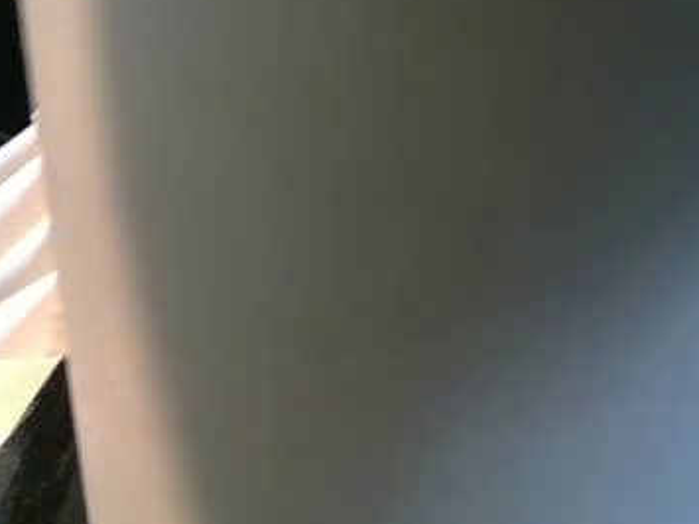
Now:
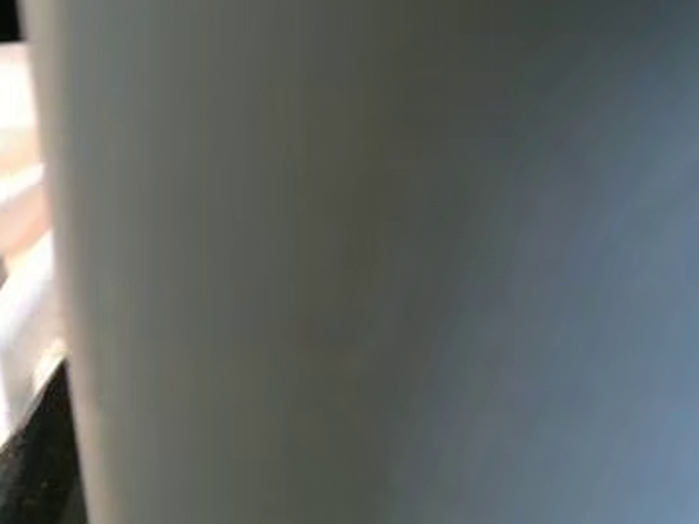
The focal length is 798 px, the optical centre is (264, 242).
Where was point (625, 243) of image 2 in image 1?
out of view
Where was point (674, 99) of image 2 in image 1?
out of view
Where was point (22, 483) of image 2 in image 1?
on the gripper
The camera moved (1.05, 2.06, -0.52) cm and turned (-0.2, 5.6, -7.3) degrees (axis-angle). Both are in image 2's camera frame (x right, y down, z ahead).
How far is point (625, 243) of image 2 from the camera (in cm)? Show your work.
Same point in image 1: out of view, so can't triangulate
Depth ≈ 5.6 cm
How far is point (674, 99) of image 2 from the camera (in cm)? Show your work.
Same point in image 1: out of view, so can't triangulate
Depth ≈ 5.3 cm
